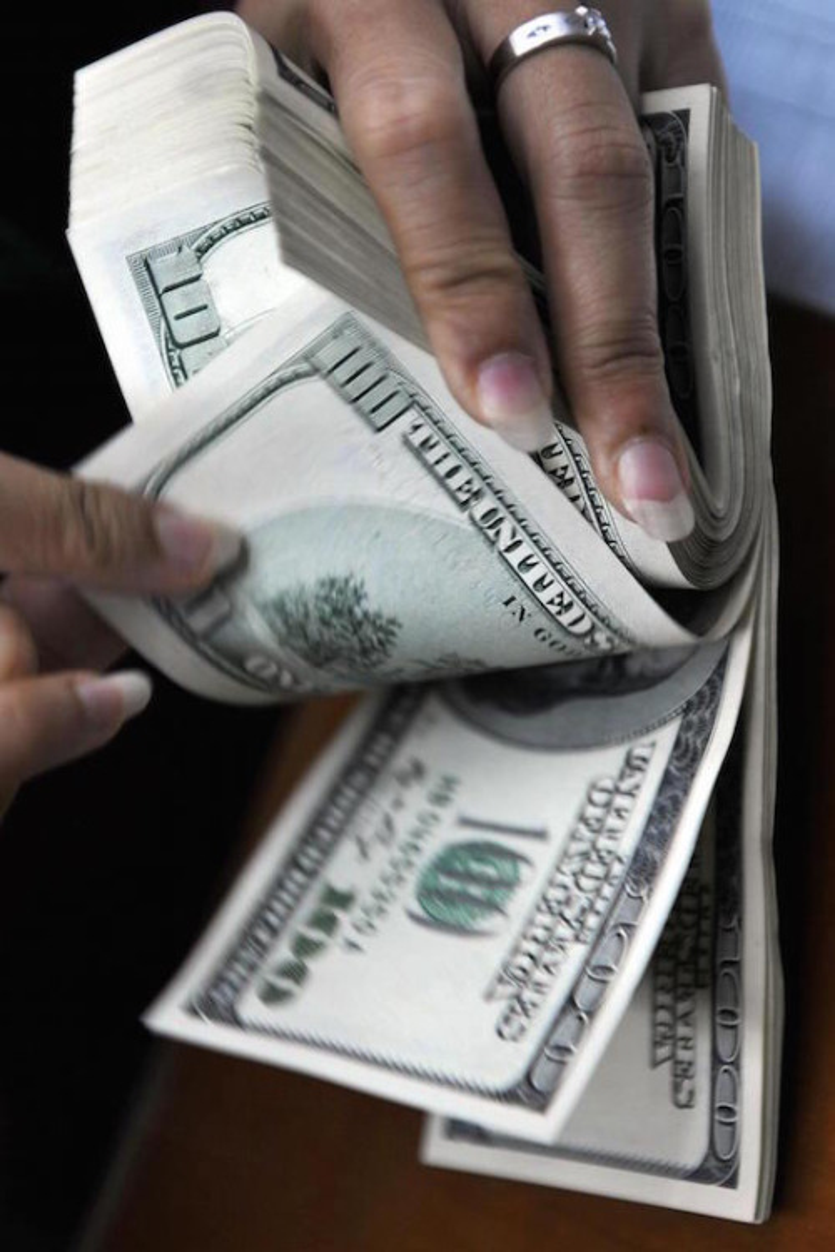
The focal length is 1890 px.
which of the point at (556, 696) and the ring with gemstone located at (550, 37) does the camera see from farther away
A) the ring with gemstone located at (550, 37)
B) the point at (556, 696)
B
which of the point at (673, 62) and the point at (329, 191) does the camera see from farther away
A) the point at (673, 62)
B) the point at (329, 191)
A
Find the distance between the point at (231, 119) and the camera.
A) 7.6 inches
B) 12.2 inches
B
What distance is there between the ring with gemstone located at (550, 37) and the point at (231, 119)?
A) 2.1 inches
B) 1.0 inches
A
